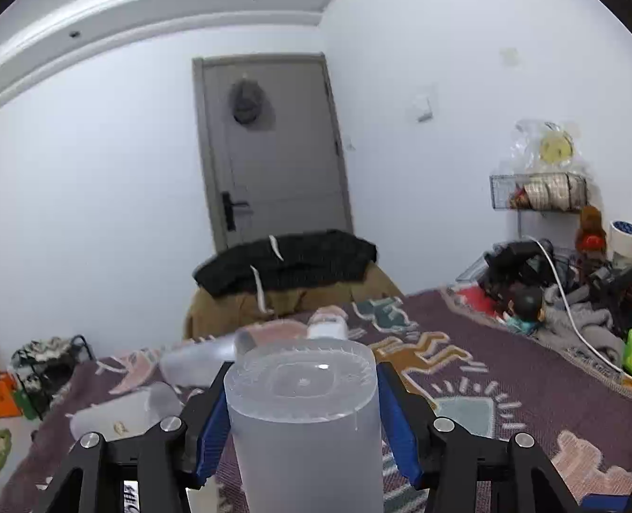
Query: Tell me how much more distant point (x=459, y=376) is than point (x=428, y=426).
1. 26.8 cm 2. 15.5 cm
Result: 1
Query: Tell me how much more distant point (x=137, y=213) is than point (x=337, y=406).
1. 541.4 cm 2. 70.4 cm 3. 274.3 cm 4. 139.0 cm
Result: 4
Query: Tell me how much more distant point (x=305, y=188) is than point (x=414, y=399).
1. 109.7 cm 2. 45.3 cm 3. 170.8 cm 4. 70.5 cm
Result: 3
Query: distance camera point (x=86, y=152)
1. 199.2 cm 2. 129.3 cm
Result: 2
